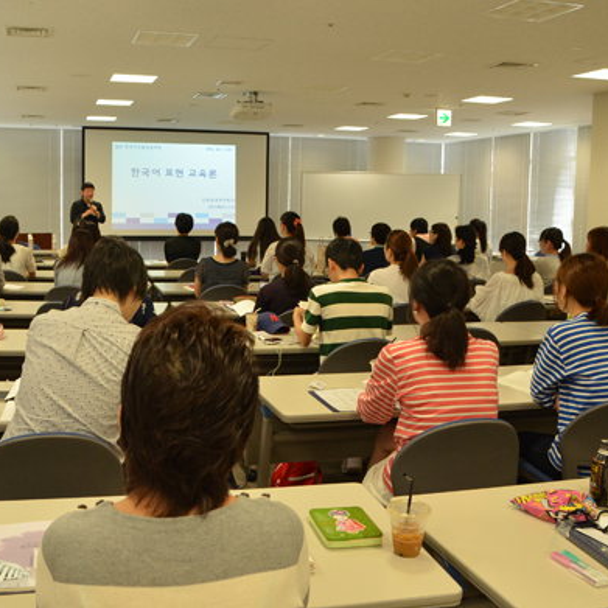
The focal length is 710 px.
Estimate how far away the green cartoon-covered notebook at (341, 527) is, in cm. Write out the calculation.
Edges: (314, 529), (377, 526)
Real size ≈ 15.8 cm
Apparent size = sqrt((377 - 314)^2 + (529 - 526)^2) = 63 px
Depth = focal length * real size / apparent size = 710 * 15.8 / 63 = 178.1 cm
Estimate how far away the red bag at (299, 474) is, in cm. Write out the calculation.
Edges: (271, 477), (322, 474)
Real size ≈ 26.1 cm
Apparent size = sqrt((322 - 271)^2 + (477 - 474)^2) = 51 px
Depth = focal length * real size / apparent size = 710 * 26.1 / 51 = 363.4 cm
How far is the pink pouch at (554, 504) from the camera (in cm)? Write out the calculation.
Edges: (512, 503), (595, 504)
Real size ≈ 23.3 cm
Apparent size = sqrt((595 - 512)^2 + (504 - 503)^2) = 83 px
Depth = focal length * real size / apparent size = 710 * 23.3 / 83 = 199.3 cm
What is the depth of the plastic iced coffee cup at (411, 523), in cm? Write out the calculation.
Edges: (406, 496), (406, 557)
Real size ≈ 14.7 cm
Apparent size = 557 - 496 = 61 px
Depth = focal length * real size / apparent size = 710 * 14.7 / 61 = 171.1 cm
